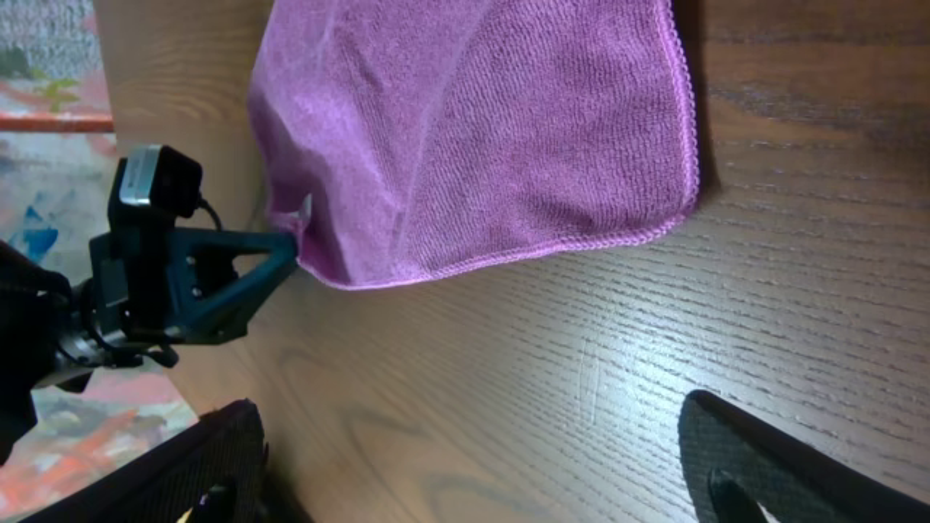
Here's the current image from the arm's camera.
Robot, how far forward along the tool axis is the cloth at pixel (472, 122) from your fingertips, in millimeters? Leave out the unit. 145
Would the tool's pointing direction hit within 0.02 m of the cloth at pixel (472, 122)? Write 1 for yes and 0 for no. 0
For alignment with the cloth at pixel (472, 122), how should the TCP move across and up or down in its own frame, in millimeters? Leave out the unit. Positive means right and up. 4, 39
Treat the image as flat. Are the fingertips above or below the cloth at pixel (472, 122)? below
